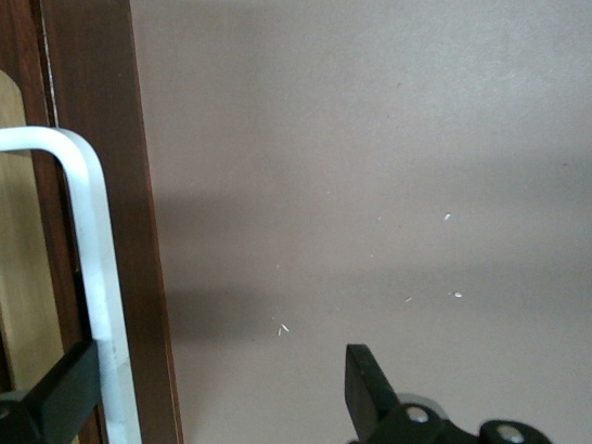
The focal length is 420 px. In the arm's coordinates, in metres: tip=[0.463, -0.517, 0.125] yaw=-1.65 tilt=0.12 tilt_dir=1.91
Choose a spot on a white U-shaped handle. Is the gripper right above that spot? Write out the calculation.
White U-shaped handle: at (75, 154)
Going straight down, the gripper lands at: (254, 270)
Offset right in the picture ≈ -0.042 m
Offset up in the picture ≈ 0.084 m
Picture right, in the arm's axes = (cos(yaw), sin(yaw)) = (cos(-1.65), sin(-1.65)) = (-0.079, -0.997)
Picture up, in the arm's axes = (-sin(yaw), cos(yaw)) = (0.997, -0.079)
Move = offset right · picture right + offset up · picture up = -0.042 · (-0.079, -0.997) + 0.084 · (0.997, -0.079) = (0.087, 0.035) m
Goal = tip + move = (0.463, -0.517) + (0.087, 0.035) = (0.550, -0.482) m
Distance to move = √(0.087² + 0.035²) = 0.094 m
Lined up (within 0.02 m)? 0.094 ≥ 0.02, so no
